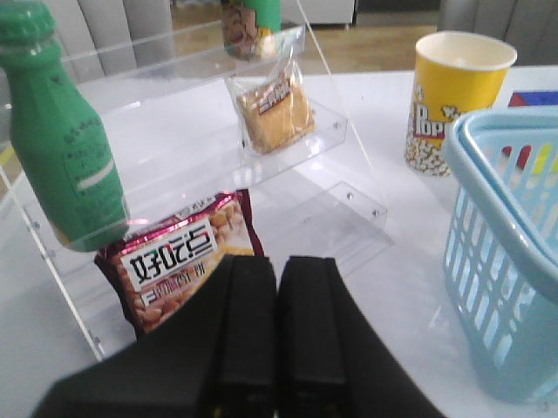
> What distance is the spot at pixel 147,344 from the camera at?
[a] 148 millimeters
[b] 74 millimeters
b
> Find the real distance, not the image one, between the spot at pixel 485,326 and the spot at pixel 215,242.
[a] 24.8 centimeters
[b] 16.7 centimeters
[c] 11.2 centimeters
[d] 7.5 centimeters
a
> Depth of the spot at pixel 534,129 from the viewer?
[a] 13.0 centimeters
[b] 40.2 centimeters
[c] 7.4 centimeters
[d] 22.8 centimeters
b
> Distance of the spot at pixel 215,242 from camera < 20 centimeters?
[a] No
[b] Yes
a
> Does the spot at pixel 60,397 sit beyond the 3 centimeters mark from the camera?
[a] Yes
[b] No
a
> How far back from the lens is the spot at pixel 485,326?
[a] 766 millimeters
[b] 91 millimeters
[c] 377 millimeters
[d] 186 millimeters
c
